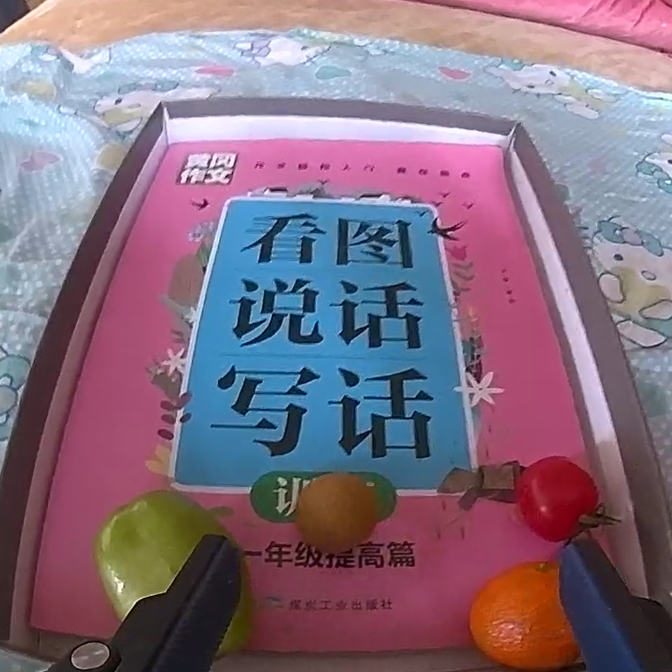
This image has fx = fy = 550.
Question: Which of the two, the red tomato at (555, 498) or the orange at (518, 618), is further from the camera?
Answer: the red tomato

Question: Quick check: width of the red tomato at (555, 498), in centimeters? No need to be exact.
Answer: about 3 centimeters

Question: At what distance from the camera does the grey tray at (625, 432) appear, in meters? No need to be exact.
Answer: about 0.20 meters

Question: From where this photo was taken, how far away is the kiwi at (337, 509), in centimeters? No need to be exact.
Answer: about 17 centimeters

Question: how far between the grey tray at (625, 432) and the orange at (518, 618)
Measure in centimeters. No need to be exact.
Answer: about 9 centimeters

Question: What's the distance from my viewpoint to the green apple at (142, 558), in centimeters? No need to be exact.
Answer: about 13 centimeters

